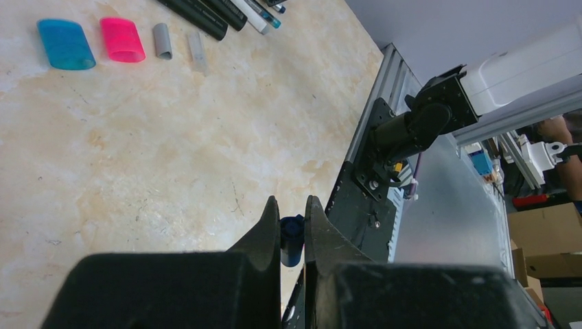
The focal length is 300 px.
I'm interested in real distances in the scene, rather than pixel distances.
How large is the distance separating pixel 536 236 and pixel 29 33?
4040mm

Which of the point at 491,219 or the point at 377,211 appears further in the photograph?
the point at 491,219

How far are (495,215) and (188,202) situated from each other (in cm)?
80.4

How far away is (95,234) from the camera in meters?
0.190

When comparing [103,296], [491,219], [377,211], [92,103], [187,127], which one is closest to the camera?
[103,296]

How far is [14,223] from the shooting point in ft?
0.546

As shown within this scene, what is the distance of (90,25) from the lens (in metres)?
0.229

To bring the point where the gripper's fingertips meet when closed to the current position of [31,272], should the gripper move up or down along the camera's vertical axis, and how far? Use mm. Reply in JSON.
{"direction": "down", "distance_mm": 42}

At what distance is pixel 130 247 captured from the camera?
201mm

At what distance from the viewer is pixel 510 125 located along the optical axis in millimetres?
656

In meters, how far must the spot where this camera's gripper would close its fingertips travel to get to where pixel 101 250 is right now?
0.137

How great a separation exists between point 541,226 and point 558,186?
7.965 feet

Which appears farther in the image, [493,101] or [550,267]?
[550,267]

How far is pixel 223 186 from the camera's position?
26.5 cm

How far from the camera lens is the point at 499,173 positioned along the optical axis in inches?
33.70

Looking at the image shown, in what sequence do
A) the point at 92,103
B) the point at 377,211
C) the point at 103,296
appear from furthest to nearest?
the point at 377,211
the point at 92,103
the point at 103,296

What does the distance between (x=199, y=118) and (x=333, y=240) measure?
21.5 centimetres

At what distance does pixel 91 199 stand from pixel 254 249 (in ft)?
0.546

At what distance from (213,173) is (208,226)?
1.85 inches

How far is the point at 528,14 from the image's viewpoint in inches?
21.09

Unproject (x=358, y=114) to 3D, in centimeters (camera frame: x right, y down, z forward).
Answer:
(9.8, -7.8, 46.5)

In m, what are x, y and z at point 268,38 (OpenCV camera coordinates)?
(-0.035, -0.158, 0.372)

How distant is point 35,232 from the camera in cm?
17.1

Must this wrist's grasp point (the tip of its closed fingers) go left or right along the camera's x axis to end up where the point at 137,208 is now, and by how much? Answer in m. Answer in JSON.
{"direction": "left", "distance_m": 0.114}

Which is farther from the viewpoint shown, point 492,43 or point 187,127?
point 492,43

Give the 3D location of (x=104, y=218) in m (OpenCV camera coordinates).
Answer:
(-0.128, 0.036, 0.196)

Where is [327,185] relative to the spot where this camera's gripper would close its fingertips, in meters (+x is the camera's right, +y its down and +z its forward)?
(0.039, 0.006, 0.212)
